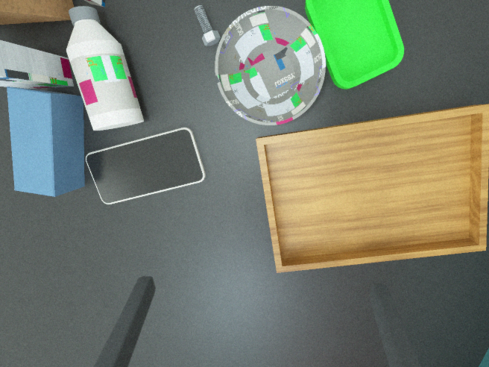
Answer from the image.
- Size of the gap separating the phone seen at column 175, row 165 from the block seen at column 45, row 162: 0.2 inches
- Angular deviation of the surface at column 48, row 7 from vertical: 0 deg
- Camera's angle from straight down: 14 deg
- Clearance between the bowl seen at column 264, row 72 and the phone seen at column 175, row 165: 3.2 inches
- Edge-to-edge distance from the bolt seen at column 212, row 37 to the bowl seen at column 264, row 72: 1.2 inches
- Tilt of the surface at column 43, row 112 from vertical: 90 deg
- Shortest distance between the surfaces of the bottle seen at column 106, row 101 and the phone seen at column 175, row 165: 0.8 inches
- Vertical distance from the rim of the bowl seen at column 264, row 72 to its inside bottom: 2.2 inches
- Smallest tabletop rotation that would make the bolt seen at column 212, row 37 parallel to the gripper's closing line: 65 deg
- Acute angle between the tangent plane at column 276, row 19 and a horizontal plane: 69 deg
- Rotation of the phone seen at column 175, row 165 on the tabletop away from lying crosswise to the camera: 15 deg
